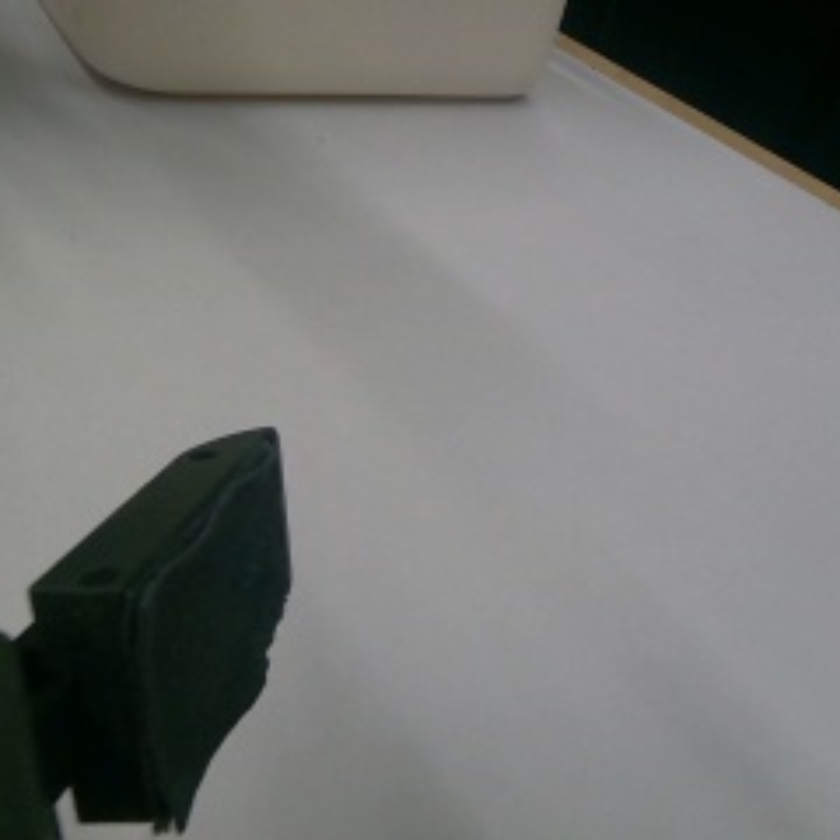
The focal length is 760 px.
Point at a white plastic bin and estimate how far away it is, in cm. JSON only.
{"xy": [341, 47], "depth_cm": 34.8}
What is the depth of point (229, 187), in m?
0.28
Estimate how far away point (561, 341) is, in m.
0.26
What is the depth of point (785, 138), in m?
1.47
